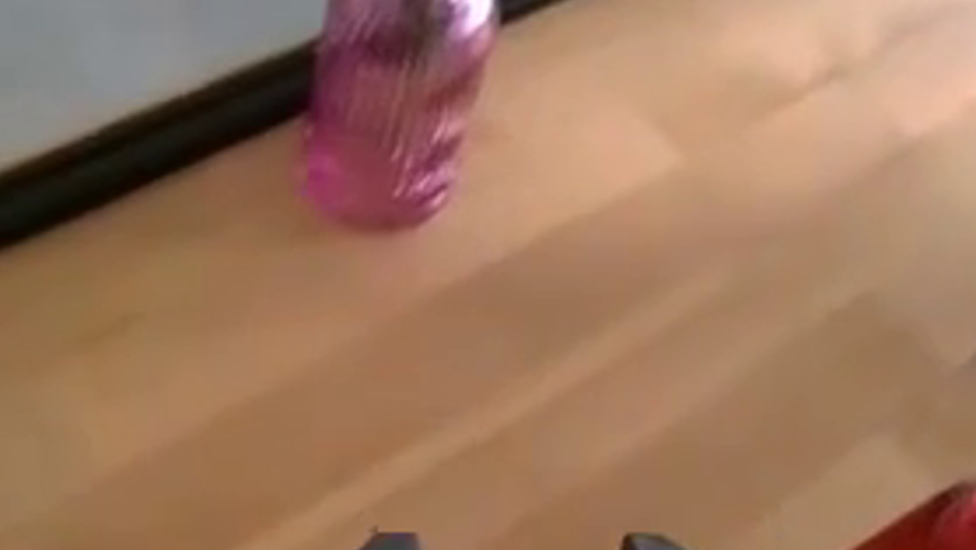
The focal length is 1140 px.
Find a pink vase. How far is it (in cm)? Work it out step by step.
Location: (404, 43)
Edges: (316, 48), (478, 91)
Apparent size = sqrt((478 - 316)^2 + (91 - 48)^2) = 168 px
Physical size ≈ 6.0 cm
Depth = focal length * physical size / apparent size = 1140 * 6.0 / 168 = 40.7 cm
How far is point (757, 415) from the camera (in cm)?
44.4
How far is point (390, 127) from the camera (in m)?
0.405
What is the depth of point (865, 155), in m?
0.521
